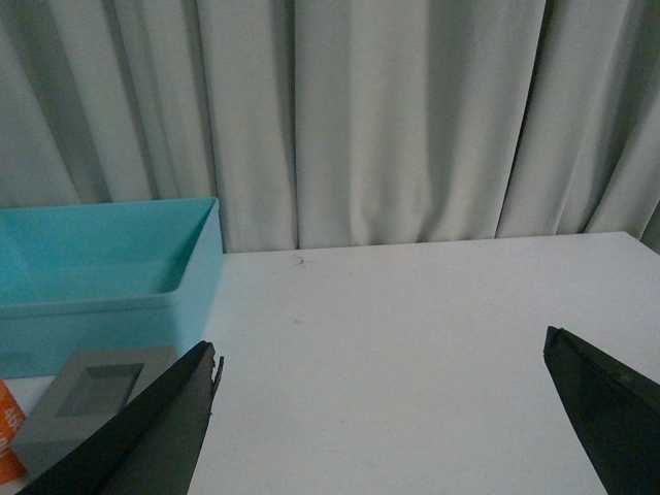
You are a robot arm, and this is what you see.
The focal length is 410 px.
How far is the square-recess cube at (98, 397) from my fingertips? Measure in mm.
327 mm
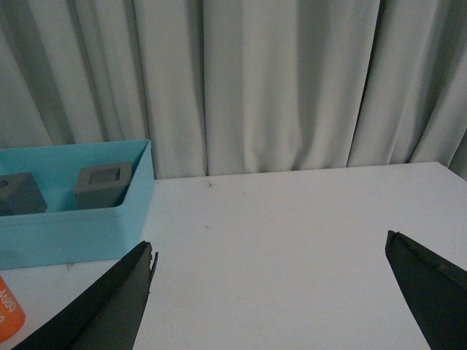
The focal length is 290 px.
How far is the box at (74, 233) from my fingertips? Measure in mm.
393 mm
